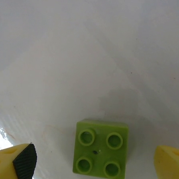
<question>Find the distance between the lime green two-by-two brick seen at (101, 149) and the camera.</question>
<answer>about 9 cm</answer>
